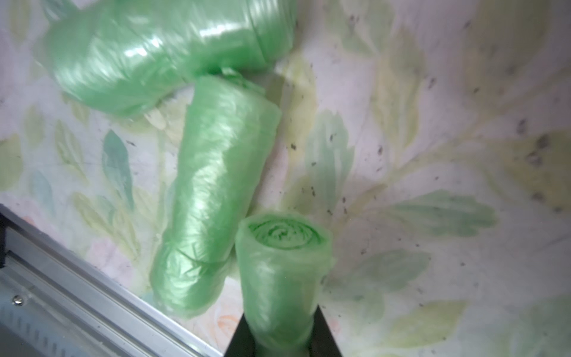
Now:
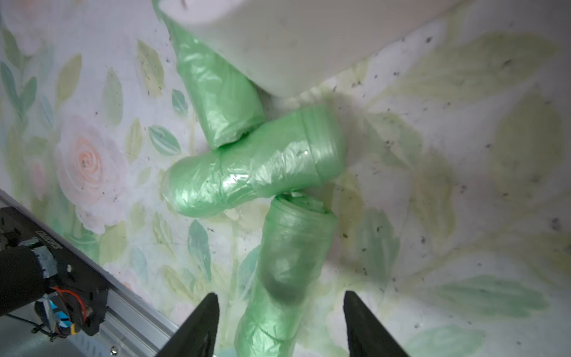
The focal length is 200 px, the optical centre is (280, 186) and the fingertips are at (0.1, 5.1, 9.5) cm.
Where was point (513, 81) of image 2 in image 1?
out of view
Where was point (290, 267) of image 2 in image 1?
[214, 165]
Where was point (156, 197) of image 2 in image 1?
[58, 99]
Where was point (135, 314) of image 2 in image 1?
[42, 255]
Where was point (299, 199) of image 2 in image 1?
[232, 78]
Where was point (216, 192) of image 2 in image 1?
[114, 59]
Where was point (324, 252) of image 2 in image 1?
[259, 147]
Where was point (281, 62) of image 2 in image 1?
out of view
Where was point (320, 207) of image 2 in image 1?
[259, 92]
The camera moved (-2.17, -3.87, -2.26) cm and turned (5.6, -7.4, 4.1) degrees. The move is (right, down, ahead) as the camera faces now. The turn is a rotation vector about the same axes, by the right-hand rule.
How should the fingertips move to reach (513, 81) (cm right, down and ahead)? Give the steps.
Match in image 1: out of view, so can't triangulate
Estimated depth ~ 9.0 cm
Right of the camera ~ 10.5 cm
Down from the camera ~ -4.4 cm
Offset = (right, down, depth) - fingertips = (10.5, -4.4, 9.0) - (0.1, 5.1, 9.5) = (10.4, -9.5, -0.5) cm
Would the fingertips close on that exact spot? no
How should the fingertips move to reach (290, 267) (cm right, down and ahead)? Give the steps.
Match in image 1: (214, 165)
Lens distortion: small, but non-square pixels can throw off triangulation
Estimated depth ~ 10.7 cm
Right of the camera ~ 0.6 cm
Down from the camera ~ 4.1 cm
Offset = (right, down, depth) - fingertips = (0.6, 4.1, 10.7) - (0.1, 5.1, 9.5) = (0.5, -1.0, 1.2) cm
Would the fingertips close on that exact spot? no
